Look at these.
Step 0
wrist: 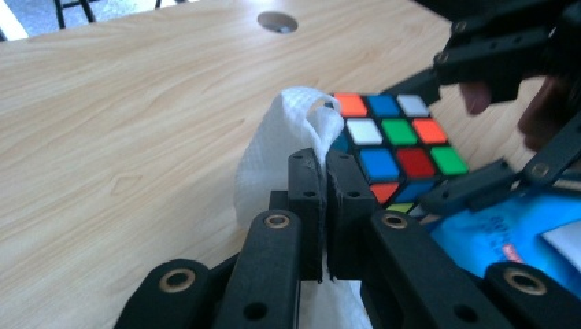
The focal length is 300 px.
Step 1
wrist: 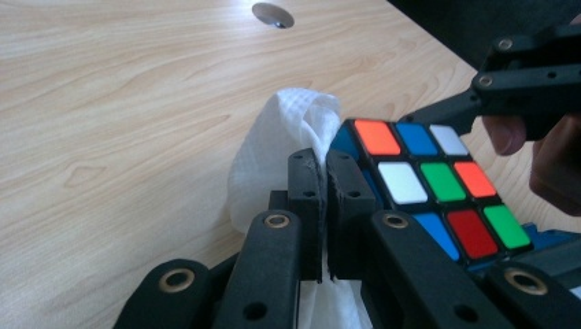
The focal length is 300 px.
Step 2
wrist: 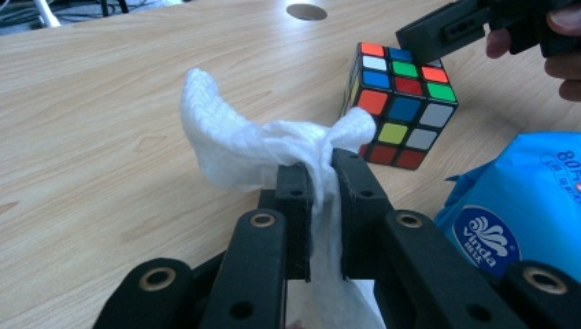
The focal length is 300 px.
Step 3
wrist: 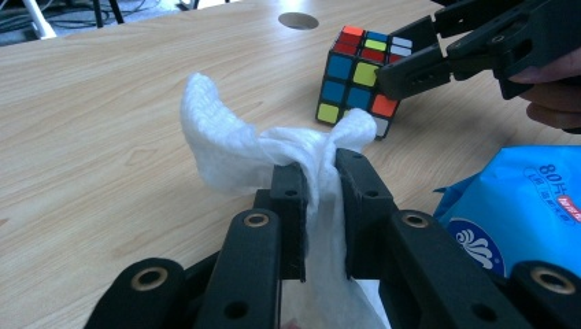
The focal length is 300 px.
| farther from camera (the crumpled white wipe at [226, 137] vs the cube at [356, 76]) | cube |
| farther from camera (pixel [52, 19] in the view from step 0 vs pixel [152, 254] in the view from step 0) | pixel [52, 19] in the view from step 0 |
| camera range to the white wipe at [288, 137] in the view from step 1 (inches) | 3.8 |
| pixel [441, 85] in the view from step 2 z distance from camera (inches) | 6.7 |
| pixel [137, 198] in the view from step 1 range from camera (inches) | 6.6 |
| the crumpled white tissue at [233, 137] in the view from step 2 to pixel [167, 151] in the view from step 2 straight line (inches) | 3.9 |
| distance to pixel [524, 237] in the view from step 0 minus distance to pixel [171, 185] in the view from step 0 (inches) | -2.5 |
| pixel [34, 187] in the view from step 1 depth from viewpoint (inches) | 6.1 |
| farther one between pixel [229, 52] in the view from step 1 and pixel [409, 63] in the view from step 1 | pixel [409, 63] in the view from step 1 |
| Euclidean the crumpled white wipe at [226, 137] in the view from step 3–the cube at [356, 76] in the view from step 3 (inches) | 4.9 |
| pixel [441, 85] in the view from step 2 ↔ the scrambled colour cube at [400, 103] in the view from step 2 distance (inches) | 1.1 |
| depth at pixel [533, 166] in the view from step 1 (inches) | 6.6 |
